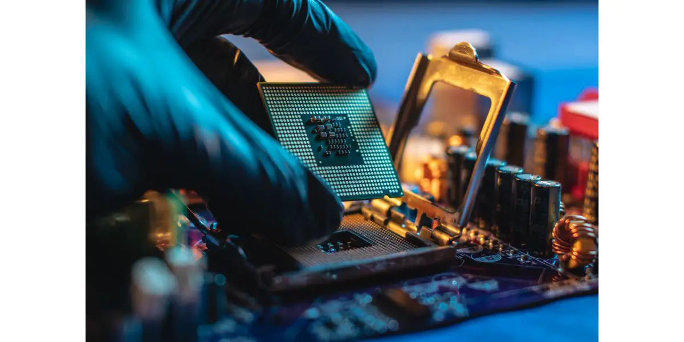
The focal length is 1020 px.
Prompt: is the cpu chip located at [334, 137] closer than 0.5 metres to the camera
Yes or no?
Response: yes

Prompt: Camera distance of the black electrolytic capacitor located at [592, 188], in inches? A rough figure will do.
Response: approx. 13 inches

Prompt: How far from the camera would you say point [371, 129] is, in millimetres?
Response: approx. 298 millimetres

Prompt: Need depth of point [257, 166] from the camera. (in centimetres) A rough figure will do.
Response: approx. 25 centimetres

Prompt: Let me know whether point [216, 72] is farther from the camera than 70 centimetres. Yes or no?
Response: no

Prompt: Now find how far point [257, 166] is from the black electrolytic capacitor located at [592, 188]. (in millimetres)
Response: approx. 118 millimetres

